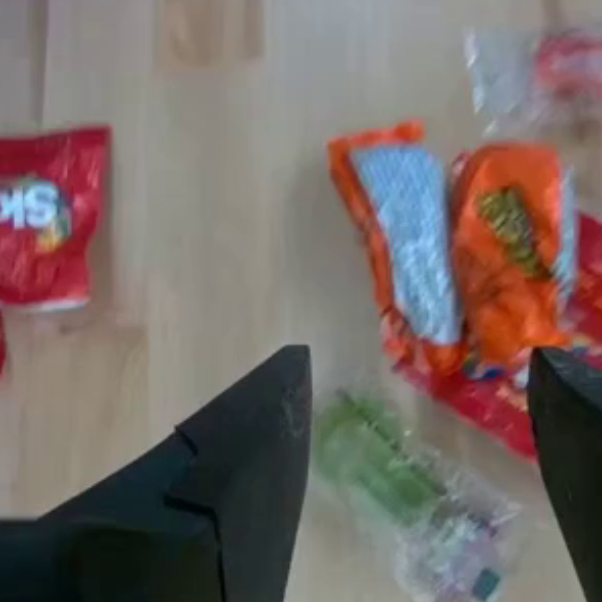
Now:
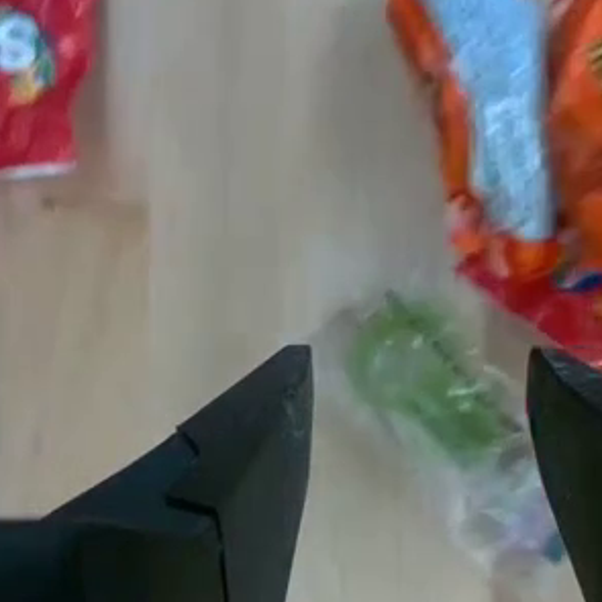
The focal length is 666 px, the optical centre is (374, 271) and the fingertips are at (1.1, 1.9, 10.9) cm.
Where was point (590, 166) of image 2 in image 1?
[483, 286]
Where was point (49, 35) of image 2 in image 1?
[67, 197]
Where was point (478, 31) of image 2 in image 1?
[397, 189]
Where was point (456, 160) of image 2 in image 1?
[384, 286]
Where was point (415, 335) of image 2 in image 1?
[361, 422]
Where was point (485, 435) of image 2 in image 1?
[419, 499]
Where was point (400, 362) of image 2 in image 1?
[351, 444]
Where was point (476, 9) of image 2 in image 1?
[395, 172]
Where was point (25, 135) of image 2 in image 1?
[48, 277]
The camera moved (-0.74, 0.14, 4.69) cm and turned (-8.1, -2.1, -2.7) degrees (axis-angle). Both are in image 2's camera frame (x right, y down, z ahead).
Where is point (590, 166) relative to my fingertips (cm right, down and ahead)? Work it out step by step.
Match in image 1: (483, 286)
Lens distortion: small
Corrected for the turn = (483, 286) rotated by (8.1, 2.1, 2.7) degrees = (510, 197)
Parallax in x = 510 − 590 = -80 px
Pixels from centre = 510 − 374 = 136 px
Depth = (focal length × move right − pixels from centre × move ahead) ÷ parallax = (666 × (-0.74) − 136 × 4.69) ÷ (-80) = (-492.84 − 637.84) ÷ (-80) = -1130.68 ÷ (-80) = 14.1 cm
Right of the camera = (x − centre x) × depth ÷ focal length = (590 − 374) × 14.1 ÷ 666 = 4.6 cm
Down from the camera = (y − centre y) × depth ÷ focal length = (166 − 271) × 14.1 ÷ 666 = -2.2 cm
From the fingertips = (right, down, depth) − fingertips = (4.6, -2.2, 14.1) − (1.1, 1.9, 10.9) = (3.5, -4.1, 3.2) cm
Between the fingers? no
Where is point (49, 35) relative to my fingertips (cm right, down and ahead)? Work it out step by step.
Match in image 1: (67, 197)
Lens distortion: small
Corrected for the turn = (67, 197) rotated by (8.1, 2.1, 2.7) degrees = (94, 87)
Parallax in y = 87 − 35 = 52 px
Pixels from centre = 87 − 271 = -184 px
Depth = (focal length × move down − pixels from centre × move ahead) ÷ parallax = (666 × 0.14 − (-184) × 4.69) ÷ 52 = (93.24 − (-862.96)) ÷ 52 = 956.2 ÷ 52 = 18.4 cm
Right of the camera = (x − centre x) × depth ÷ focal length = (49 − 374) × 18.4 ÷ 666 = -9.0 cm
Down from the camera = (y − centre y) × depth ÷ focal length = (35 − 271) × 18.4 ÷ 666 = -6.5 cm
From the fingertips = (right, down, depth) − fingertips = (-9.0, -6.5, 18.4) − (1.1, 1.9, 10.9) = (-10.1, -8.4, 7.5) cm
Between the fingers? no
